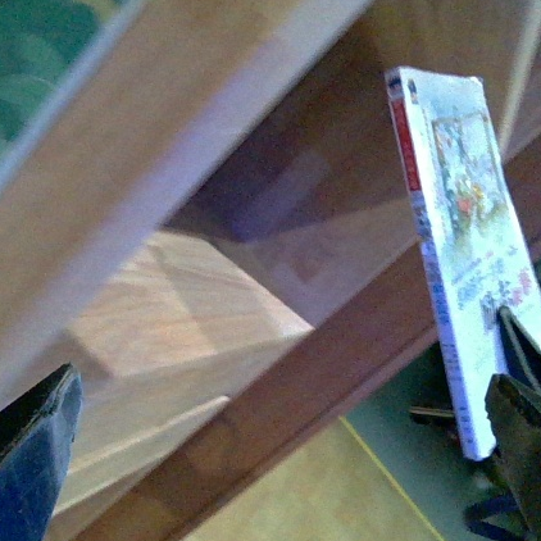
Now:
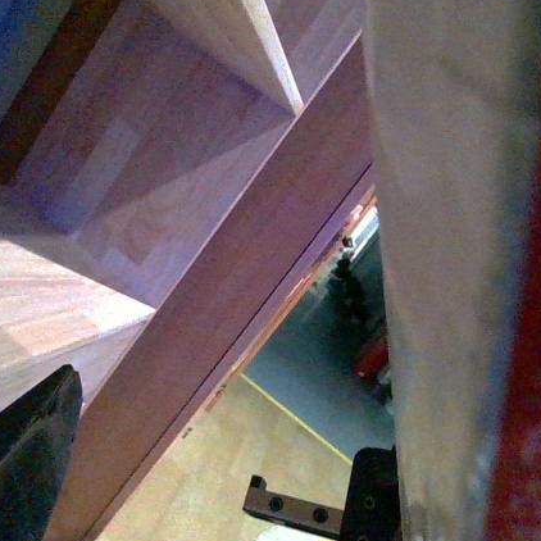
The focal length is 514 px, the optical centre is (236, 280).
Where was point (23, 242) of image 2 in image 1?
[215, 244]
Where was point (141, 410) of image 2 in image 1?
[271, 418]
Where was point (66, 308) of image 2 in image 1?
[251, 311]
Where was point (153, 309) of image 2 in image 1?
[312, 327]
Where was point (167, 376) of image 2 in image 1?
[303, 392]
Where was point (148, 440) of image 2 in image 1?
[271, 447]
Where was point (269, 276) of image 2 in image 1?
[424, 320]
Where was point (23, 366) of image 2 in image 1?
[230, 355]
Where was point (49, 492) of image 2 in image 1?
on the gripper
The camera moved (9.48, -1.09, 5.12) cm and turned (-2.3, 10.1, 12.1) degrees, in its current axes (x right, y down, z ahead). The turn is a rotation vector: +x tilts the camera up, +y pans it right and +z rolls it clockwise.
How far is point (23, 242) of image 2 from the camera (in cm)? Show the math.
In image 1: (215, 244)
Lens distortion: small
Without the rotation = (215, 244) rotated by (2.3, -10.1, -12.1) degrees = (113, 237)
Parallax in x = 113 − 23 = 90 px
Pixels from centre = 113 − 236 = -123 px
Depth = (focal length × move right − pixels from centre × move ahead) ÷ parallax = (514 × 9.48 − (-123) × 5.12) ÷ 90 = (4872.72 − (-629.76)) ÷ 90 = 5502.48 ÷ 90 = 61.1 cm
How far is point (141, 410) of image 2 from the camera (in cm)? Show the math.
In image 1: (271, 418)
Lens distortion: small
Without the rotation = (271, 418) rotated by (2.3, -10.1, -12.1) degrees = (207, 395)
Parallax in x = 207 − 141 = 66 px
Pixels from centre = 207 − 236 = -29 px
Depth = (focal length × move right − pixels from centre × move ahead) ÷ parallax = (514 × 9.48 − (-29) × 5.12) ÷ 66 = (4872.72 − (-148.48)) ÷ 66 = 5021.2 ÷ 66 = 76.1 cm
